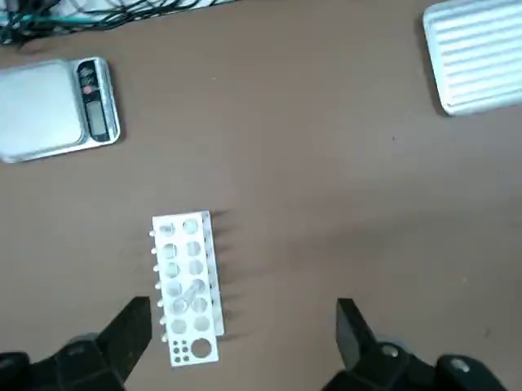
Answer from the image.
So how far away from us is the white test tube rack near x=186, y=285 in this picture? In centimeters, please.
46.5
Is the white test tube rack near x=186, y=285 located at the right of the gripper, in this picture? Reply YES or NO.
NO
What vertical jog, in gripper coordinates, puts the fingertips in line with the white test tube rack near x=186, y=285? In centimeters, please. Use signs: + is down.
11.4
